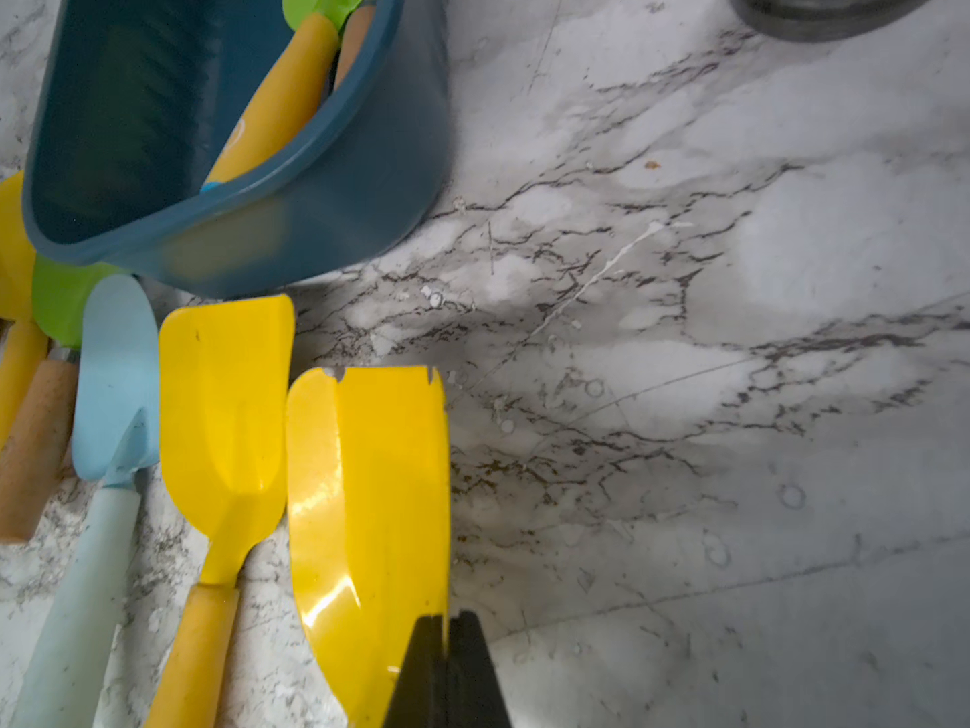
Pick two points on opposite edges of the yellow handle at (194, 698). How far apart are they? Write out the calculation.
Actual size: about 2.0 cm
Edges: (157, 688), (217, 705)
Apparent size = sqrt((217 - 157)^2 + (705 - 688)^2) = 62 px
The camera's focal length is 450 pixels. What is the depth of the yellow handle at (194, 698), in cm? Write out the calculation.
Distance = focal length * actual size / apparent size = 450 * 2.0 / 62 = 14.5 cm
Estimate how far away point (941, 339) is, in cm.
10.8
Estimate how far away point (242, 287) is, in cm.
18.7
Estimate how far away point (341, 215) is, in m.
0.145
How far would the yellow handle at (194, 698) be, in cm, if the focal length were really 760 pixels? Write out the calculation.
Distance = focal length * actual size / apparent size = 760 * 2.0 / 62 = 24.5 cm
